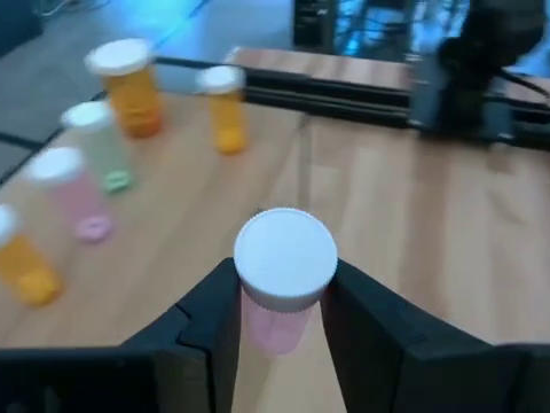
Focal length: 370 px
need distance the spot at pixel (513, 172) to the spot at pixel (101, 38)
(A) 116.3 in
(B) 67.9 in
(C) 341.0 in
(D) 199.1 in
A
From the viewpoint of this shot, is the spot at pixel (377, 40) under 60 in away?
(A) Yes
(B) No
B
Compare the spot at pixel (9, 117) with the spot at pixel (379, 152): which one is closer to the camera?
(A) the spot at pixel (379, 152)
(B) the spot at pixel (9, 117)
A
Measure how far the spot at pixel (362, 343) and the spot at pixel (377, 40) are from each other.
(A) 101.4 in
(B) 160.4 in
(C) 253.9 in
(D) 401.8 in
A
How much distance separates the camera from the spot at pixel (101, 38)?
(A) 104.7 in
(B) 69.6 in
A
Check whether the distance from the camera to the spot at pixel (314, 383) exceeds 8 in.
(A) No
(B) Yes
B
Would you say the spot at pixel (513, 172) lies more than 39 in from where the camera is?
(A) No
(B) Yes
A
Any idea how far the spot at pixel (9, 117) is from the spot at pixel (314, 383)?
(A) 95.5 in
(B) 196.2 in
A
